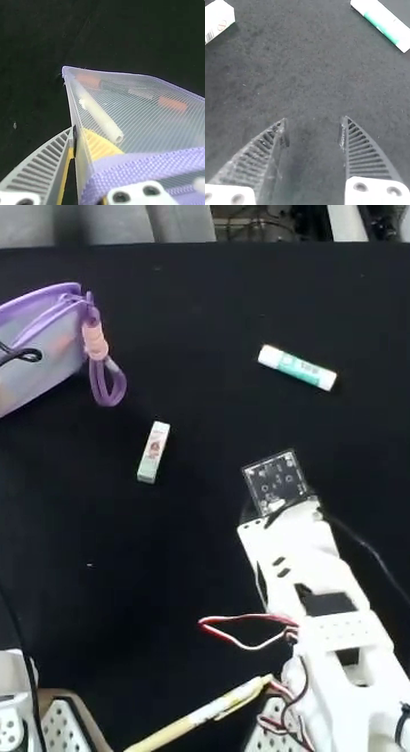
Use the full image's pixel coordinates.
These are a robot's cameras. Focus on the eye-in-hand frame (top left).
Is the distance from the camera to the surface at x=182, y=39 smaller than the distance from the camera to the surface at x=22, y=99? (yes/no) No
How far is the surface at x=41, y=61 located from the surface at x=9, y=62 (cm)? 3.8 centimeters
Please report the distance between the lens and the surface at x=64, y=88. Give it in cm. 26.2 centimeters
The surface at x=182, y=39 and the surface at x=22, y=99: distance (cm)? 24.9 centimeters
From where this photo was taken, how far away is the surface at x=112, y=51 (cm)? 27.3 centimeters
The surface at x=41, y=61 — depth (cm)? 25.2 centimeters
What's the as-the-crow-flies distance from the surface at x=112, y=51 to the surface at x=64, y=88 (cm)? 8.5 centimeters
